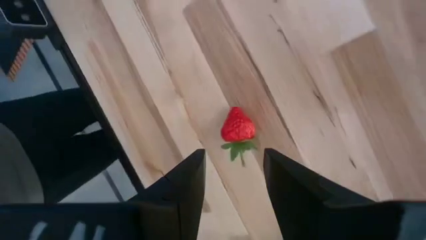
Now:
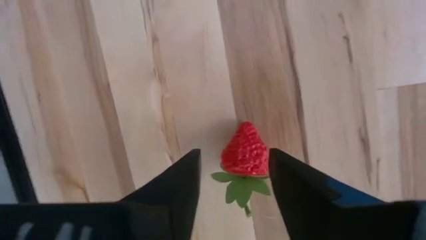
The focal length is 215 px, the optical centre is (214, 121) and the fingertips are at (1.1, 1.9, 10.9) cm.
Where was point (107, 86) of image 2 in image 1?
[155, 107]
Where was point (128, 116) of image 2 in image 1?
[171, 123]
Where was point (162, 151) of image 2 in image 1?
[194, 138]
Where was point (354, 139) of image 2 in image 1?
[312, 99]
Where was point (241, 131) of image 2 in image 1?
[231, 113]
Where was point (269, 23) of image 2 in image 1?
[228, 39]
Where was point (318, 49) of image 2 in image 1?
[264, 44]
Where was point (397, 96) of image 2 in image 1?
[332, 58]
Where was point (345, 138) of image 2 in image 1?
[305, 100]
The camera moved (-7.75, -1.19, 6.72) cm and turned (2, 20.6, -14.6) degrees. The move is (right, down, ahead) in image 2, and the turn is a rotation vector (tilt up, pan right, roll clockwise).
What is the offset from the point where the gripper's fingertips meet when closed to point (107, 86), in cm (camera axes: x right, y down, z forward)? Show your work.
In image 1: (155, 107)
Lens distortion: small
With the camera's turn undone = (155, 107) rotated by (-2, -20.6, 14.6) degrees = (65, 85)
Parallax in x = 65 - 107 = -42 px
Pixels from centre = 65 - 214 = -149 px
Depth = (focal length × move right - pixels from centre × move ahead) / parallax = (215 × (-7.75) - (-149) × 6.72) / (-42) = (-1666.25 - (-1001.28)) / (-42) = -664.97 / (-42) = 15.8 cm
Right of the camera = (x - centre x) × depth / focal length = (107 - 214) × 15.8 / 215 = -7.9 cm
Down from the camera = (y - centre y) × depth / focal length = (86 - 121) × 15.8 / 215 = -2.6 cm
Offset = (right, down, depth) - fingertips = (-7.9, -2.6, 15.8) - (1.1, 1.9, 10.9) = (-9.0, -4.5, 4.9) cm
Between the fingers? no
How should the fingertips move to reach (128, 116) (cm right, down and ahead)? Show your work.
In image 1: (171, 123)
Lens distortion: small
With the camera's turn undone = (171, 123) rotated by (-2, -20.6, 14.6) degrees = (81, 108)
Parallax in x = 81 - 128 = -47 px
Pixels from centre = 81 - 214 = -133 px
Depth = (focal length × move right - pixels from centre × move ahead) / parallax = (215 × (-7.75) - (-133) × 6.72) / (-47) = (-1666.25 - (-893.76)) / (-47) = -772.49 / (-47) = 16.4 cm
Right of the camera = (x - centre x) × depth / focal length = (128 - 214) × 16.4 / 215 = -6.6 cm
Down from the camera = (y - centre y) × depth / focal length = (116 - 121) × 16.4 / 215 = -0.4 cm
Offset = (right, down, depth) - fingertips = (-6.6, -0.4, 16.4) - (1.1, 1.9, 10.9) = (-7.7, -2.3, 5.5) cm
Between the fingers? no
